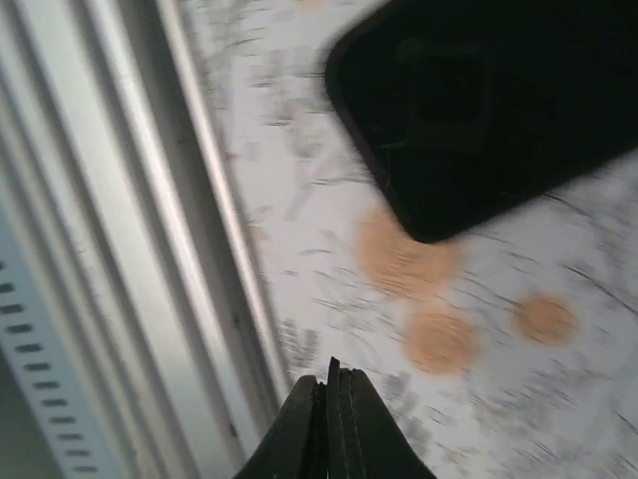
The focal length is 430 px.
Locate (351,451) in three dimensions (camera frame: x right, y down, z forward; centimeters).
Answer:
(0.5, 3.2, 6.3)

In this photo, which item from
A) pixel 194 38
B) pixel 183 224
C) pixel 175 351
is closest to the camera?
pixel 194 38

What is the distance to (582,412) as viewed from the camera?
0.16 m

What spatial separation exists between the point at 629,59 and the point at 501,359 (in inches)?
4.23

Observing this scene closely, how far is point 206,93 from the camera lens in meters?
0.16

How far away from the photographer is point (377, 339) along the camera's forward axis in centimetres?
17.2

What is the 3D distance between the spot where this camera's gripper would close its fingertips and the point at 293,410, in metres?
0.02

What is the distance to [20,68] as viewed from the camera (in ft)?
0.56

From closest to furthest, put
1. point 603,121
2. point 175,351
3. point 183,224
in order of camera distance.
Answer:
point 603,121 < point 183,224 < point 175,351

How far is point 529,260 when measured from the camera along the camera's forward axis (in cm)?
14.8

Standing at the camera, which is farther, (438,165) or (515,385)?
(515,385)

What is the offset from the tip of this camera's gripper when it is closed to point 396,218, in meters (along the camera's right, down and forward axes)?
(0.024, -0.042, 0.059)

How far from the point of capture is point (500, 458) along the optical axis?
0.17 metres

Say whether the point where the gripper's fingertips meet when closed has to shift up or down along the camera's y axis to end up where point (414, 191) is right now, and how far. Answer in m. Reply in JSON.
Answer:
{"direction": "up", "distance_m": 0.051}

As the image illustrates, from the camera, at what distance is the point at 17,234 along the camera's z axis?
0.20 m

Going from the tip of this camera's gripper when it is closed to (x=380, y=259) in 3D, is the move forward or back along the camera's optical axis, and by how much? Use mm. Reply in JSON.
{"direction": "forward", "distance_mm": 67}

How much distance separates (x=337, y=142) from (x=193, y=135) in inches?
2.27

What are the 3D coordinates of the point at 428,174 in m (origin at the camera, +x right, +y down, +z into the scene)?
(0.036, -0.022, 0.142)

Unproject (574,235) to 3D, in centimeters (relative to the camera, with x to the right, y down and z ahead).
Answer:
(8.6, -0.2, 14.1)

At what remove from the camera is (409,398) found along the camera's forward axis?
17.7cm

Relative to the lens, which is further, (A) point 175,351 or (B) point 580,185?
(A) point 175,351

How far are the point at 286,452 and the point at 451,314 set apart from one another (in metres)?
0.12

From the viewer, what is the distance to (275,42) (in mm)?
147

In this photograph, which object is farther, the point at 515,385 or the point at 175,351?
the point at 175,351

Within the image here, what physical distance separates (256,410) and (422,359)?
0.08 meters

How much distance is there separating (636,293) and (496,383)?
0.192ft

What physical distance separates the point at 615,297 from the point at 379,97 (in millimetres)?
106
